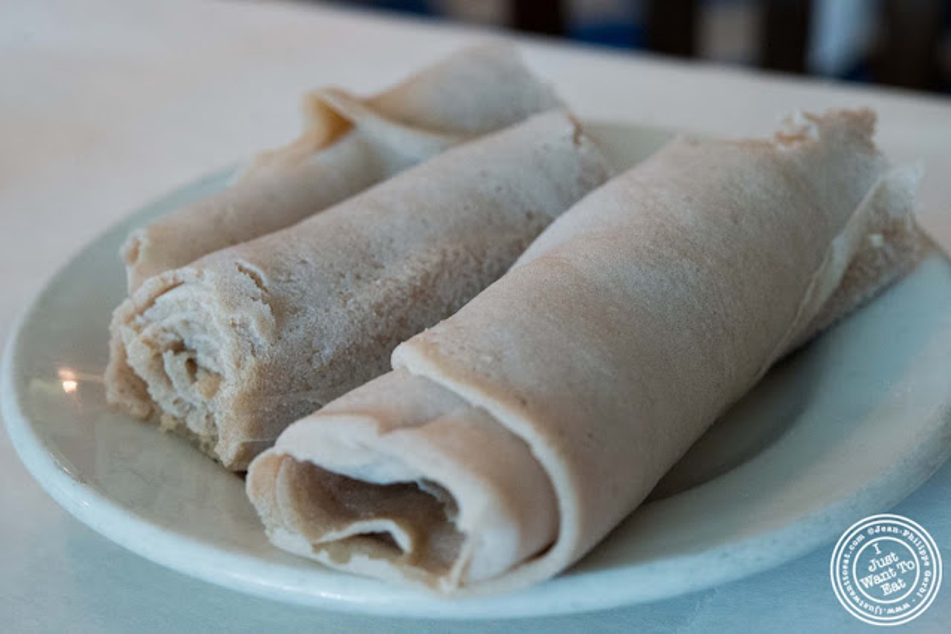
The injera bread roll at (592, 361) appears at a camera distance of 26.7 centimetres.
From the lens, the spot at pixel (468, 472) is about 24.6 centimetres away.
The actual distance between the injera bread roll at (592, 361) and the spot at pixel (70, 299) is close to 12.9 centimetres.
